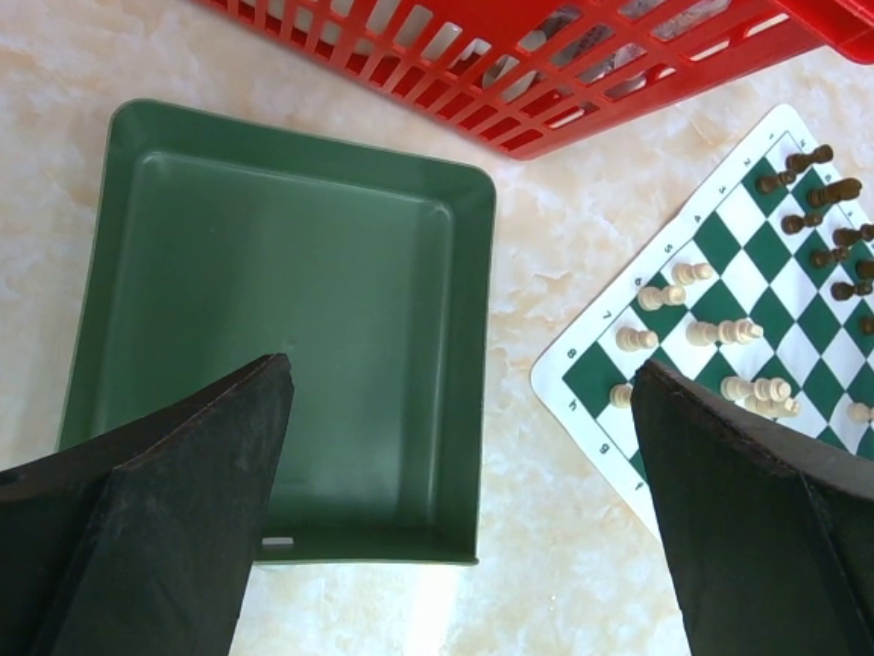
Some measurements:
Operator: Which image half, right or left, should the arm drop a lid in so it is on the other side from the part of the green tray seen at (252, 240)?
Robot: right
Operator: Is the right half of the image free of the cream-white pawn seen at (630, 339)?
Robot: no
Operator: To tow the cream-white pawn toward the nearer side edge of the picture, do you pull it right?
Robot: yes
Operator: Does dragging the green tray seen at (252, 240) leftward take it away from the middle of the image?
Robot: yes
